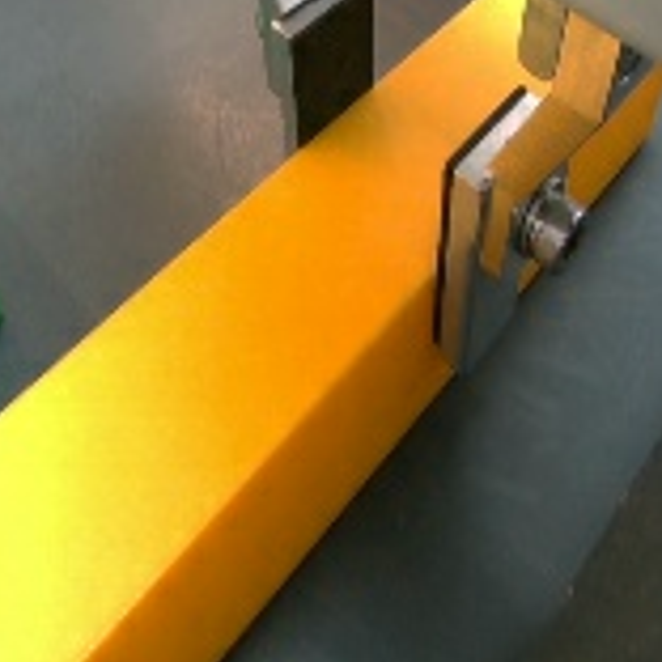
Which one is closer up, the surface at (282, 171) or the surface at (103, 456)?
Answer:
surface at (103, 456)
Need to know the nearer one: the surface at (61, 426) or the surface at (171, 65).
Answer:
surface at (61, 426)
Checking: how far is the surface at (290, 146) from the surface at (171, 65)? (in mm) Digits only.
Answer:
85
Seen from the camera, which is farther off, the surface at (290, 146) or the surface at (277, 392)?
Answer:
surface at (290, 146)
